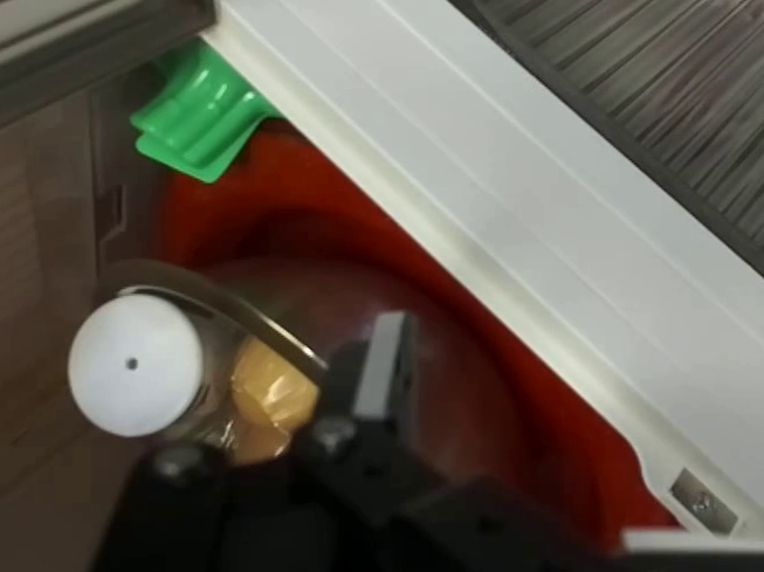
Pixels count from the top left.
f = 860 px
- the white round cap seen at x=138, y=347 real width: 5 cm
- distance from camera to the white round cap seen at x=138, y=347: 28 cm
